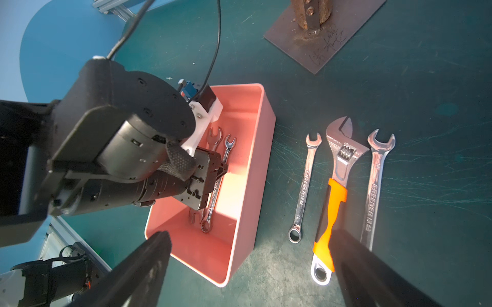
**Question:** In the left-right direction, how far is the storage box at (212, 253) from the fingers? (Unit: cm)
**Answer:** 4.9 cm to the left.

**Question:** What distance along the pointing axis separates the jaws from the orange-handled adjustable wrench at (347, 150)? (Unit: cm)
**Answer:** 14.9 cm.

**Question:** How far left or right should I steer the arm to line up with the orange-handled adjustable wrench at (347, 150)? (Unit: cm)
**Answer:** 13.9 cm to the right.

**Question:** Closer to the jaws, the small combination wrench at (229, 145) or is it the silver open-ended wrench at (294, 232)?
**Answer:** The silver open-ended wrench.

**Question:** How much reach is still needed along the approach axis to get level with the storage box? (Unit: cm)
**Answer:** 9.9 cm.

